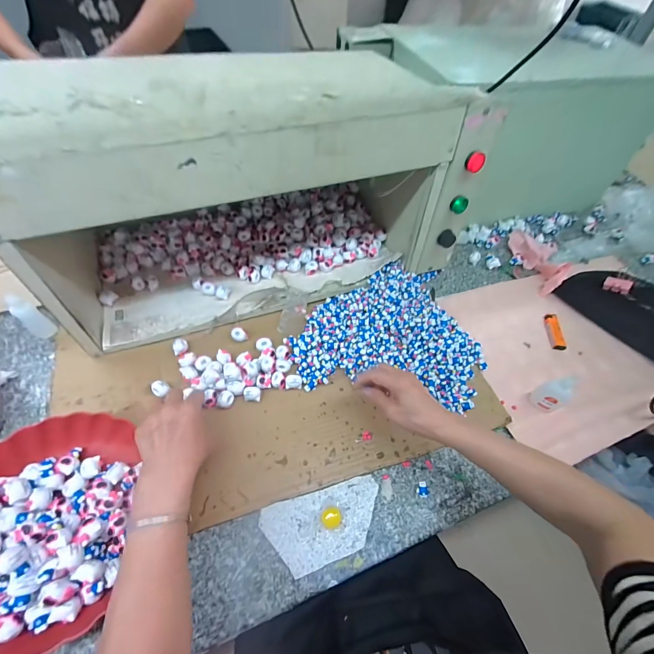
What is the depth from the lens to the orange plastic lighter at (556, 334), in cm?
62.7
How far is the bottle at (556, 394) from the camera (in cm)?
52.6
